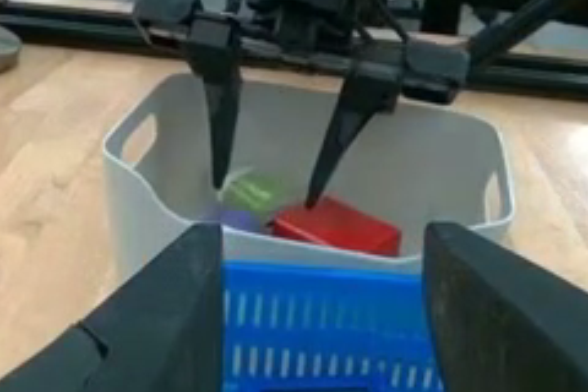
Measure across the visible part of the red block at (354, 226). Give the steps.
Actual span ≈ 6.4 cm
Edges: (282, 212), (400, 236)
Apparent span = √((400 − 282)² + (236 − 212)²) = 120 px
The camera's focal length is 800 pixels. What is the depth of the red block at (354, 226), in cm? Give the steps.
Depth = focal length × actual span / apparent span = 800 × 6.4 / 120 = 42.7 cm
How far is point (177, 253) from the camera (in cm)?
9.5
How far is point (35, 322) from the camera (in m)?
0.381
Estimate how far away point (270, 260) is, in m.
0.350
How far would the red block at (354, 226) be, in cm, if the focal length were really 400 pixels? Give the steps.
Depth = focal length × actual span / apparent span = 400 × 6.4 / 120 = 21.3 cm
